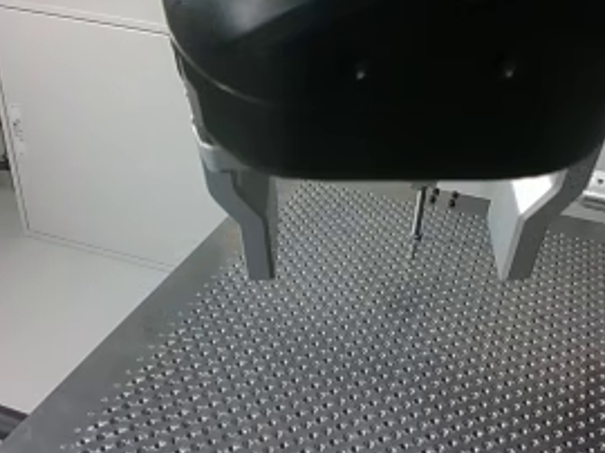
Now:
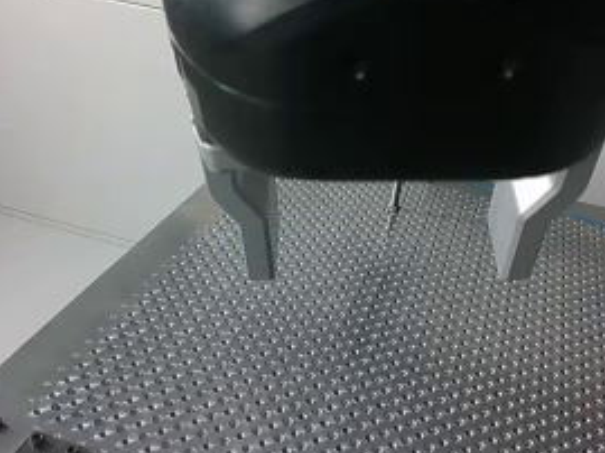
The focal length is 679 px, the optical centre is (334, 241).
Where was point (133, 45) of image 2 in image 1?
[157, 73]
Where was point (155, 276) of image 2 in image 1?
[181, 316]
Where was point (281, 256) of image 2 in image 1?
[303, 291]
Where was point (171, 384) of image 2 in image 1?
[197, 427]
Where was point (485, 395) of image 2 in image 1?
[509, 433]
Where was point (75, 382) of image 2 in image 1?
[104, 427]
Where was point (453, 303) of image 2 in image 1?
[476, 336]
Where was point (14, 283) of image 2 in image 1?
[47, 308]
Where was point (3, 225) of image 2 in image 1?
[36, 250]
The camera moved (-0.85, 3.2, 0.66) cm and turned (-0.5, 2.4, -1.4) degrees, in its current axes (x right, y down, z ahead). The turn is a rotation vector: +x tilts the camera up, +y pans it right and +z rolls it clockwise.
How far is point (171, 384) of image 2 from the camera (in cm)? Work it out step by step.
Same point in image 1: (197, 427)
Lens distortion: small
Corrected for the turn = (197, 427) rotated by (0.5, -2.4, 1.4) degrees = (163, 419)
Disparity in y = 419 - 384 = 35 px
Pixels from centre = 419 - 241 = 178 px
Depth = (focal length * move down - pixels from centre * move ahead) / disparity = (679 * 3.2 - 178 * 0.66) / 35 = (2172.8 - 117.48) / 35 = 2055.32 / 35 = 58.7 cm
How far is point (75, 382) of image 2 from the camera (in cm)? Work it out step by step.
Same point in image 1: (104, 427)
Lens distortion: small
Corrected for the turn = (104, 427) rotated by (0.5, -2.4, 1.4) degrees = (68, 417)
Disparity in y = 417 - 382 = 35 px
Pixels from centre = 417 - 241 = 176 px
Depth = (focal length * move down - pixels from centre * move ahead) / disparity = (679 * 3.2 - 176 * 0.66) / 35 = (2172.8 - 116.16) / 35 = 2056.64 / 35 = 58.8 cm
